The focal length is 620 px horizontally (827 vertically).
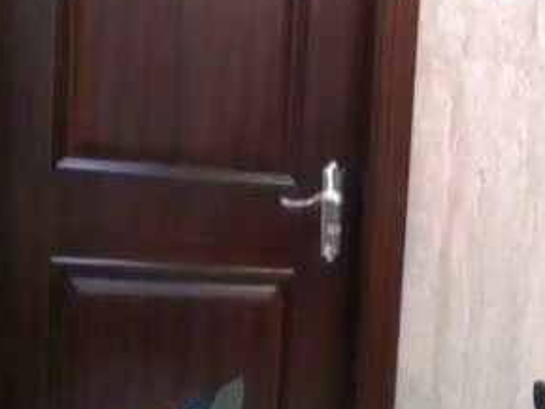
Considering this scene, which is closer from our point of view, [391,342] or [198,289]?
[391,342]

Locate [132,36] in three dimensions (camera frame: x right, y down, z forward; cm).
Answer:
(-24.8, -23.1, 115.2)

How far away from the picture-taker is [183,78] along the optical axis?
1.163 m

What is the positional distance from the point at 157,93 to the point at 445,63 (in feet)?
1.760

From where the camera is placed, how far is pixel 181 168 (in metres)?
1.174

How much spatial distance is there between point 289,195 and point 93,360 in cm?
42.9

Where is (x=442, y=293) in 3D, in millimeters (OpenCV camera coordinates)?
(324, 125, 1121)

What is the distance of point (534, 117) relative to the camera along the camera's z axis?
111.5 centimetres

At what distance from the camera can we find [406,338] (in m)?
1.121

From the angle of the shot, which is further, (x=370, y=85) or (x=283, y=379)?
(x=283, y=379)

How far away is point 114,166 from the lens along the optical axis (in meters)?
1.164

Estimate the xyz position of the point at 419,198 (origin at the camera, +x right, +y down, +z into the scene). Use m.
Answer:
(0.277, -0.009, 1.108)

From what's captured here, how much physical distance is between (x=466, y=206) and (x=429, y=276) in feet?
0.403

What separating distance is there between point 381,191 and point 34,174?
62.1 centimetres

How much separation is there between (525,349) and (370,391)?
0.319m

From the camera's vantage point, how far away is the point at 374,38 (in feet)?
3.617

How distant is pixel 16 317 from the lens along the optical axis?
1169 mm

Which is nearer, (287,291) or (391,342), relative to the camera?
(391,342)

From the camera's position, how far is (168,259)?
1182mm

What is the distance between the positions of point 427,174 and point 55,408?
2.486 ft

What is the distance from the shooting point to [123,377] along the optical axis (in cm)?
119.1
